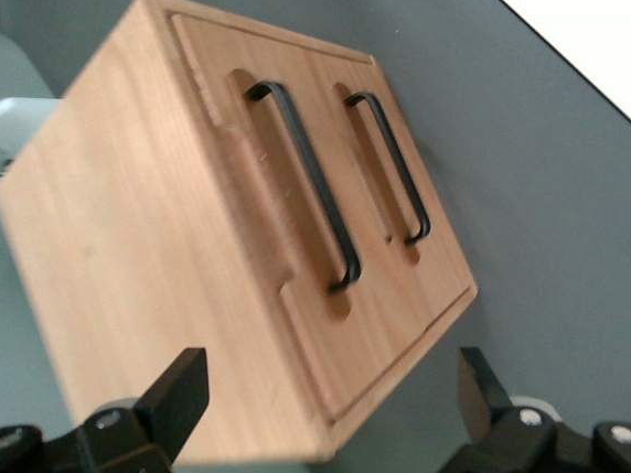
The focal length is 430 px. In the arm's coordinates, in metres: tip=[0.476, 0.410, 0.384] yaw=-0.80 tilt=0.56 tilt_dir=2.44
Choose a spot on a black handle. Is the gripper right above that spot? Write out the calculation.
Black handle: at (259, 89)
Spot straight below the gripper: (534, 195)
Offset right in the picture: about -0.153 m
Offset up in the picture: about 0.112 m
Picture right, in the arm's axes = (cos(yaw), sin(yaw)) = (cos(-0.80), sin(-0.80)) = (0.697, -0.717)
Picture up, in the arm's axes = (-sin(yaw), cos(yaw)) = (0.717, 0.697)
Move = offset right * picture right + offset up * picture up = -0.153 * (0.697, -0.717) + 0.112 * (0.717, 0.697) = (-0.026, 0.188) m
Goal = tip + move = (0.476, 0.410) + (-0.026, 0.188) = (0.450, 0.598) m
Distance to move = sqrt((-0.026)^2 + 0.188^2) = 0.190 m
Lined up (within 0.02 m)? 0.190 >= 0.02, so no
